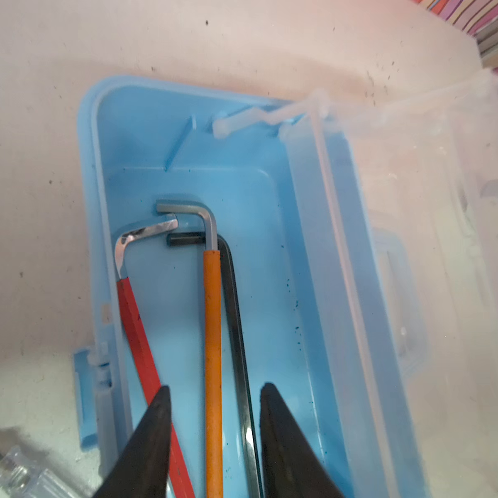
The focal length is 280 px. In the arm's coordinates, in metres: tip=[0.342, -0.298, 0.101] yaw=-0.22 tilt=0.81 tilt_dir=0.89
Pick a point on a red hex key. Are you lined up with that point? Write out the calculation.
Red hex key: at (140, 328)
Going straight down, the gripper lands at: (153, 368)
Gap right in the image: about -0.008 m
Gap up in the image: about 0.022 m
Image right, in the arm's axes = (cos(yaw), sin(yaw)) = (cos(-0.22), sin(-0.22)) = (0.976, -0.218)
Image up, in the arm's axes = (-sin(yaw), cos(yaw)) = (0.218, 0.976)
Move = gap right * image right + gap up * image up = -0.008 * (0.976, -0.218) + 0.022 * (0.218, 0.976) = (-0.003, 0.023) m
Target = tip + move = (0.342, -0.298) + (-0.003, 0.023) = (0.339, -0.275) m
Distance to move = sqrt((-0.003)^2 + 0.023^2) = 0.023 m
Lined up (within 0.02 m)? 0.023 >= 0.02, so no
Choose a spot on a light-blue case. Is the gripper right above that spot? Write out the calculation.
Light-blue case: at (89, 172)
Going straight down, the gripper lands at: (153, 368)
Gap right in the image: about -0.044 m
Gap up in the image: about 0.079 m
Image right, in the arm's axes = (cos(yaw), sin(yaw)) = (cos(-0.22), sin(-0.22)) = (0.976, -0.218)
Image up, in the arm's axes = (-sin(yaw), cos(yaw)) = (0.218, 0.976)
Move = gap right * image right + gap up * image up = -0.044 * (0.976, -0.218) + 0.079 * (0.218, 0.976) = (-0.026, 0.087) m
Target = tip + move = (0.342, -0.298) + (-0.026, 0.087) = (0.316, -0.211) m
Distance to move = sqrt((-0.026)^2 + 0.087^2) = 0.091 m
Lined up (within 0.02 m)? 0.091 >= 0.02, so no
